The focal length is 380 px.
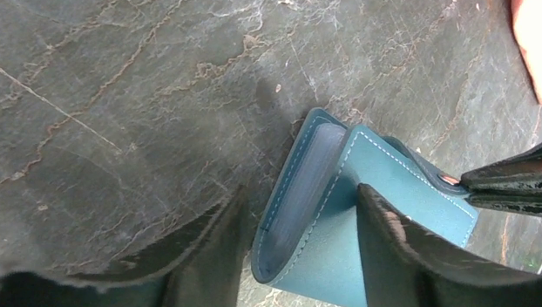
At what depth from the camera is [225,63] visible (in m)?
0.148

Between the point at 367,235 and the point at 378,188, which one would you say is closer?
the point at 367,235

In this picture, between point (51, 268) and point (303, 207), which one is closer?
point (51, 268)

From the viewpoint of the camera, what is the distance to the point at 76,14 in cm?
11.9

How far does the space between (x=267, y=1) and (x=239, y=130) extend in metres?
0.056

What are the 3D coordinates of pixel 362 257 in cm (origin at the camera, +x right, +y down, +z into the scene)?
(3.2, 3.6, 12.7)

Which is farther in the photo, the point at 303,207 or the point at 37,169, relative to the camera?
the point at 303,207

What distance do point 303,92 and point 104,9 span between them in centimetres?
8.5

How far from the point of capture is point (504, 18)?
281 millimetres

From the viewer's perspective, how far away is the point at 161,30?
0.133 metres

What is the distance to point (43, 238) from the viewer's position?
0.388 feet

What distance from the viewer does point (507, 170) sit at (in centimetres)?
13.8

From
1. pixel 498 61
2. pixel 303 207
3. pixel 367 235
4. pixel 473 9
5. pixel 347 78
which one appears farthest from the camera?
pixel 498 61

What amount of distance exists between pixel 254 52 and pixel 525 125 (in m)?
0.282

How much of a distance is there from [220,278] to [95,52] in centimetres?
8.0

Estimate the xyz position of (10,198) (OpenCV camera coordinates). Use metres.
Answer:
(-0.073, 0.013, 0.113)

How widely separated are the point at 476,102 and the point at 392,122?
99 millimetres

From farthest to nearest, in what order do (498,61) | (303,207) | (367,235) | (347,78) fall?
(498,61)
(347,78)
(303,207)
(367,235)

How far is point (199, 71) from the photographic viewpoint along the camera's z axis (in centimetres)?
14.2

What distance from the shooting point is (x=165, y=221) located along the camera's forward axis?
139 mm

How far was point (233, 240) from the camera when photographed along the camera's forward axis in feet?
0.391

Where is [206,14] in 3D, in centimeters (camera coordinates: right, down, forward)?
(-2.4, -5.2, 14.2)

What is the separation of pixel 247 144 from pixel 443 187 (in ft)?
0.271
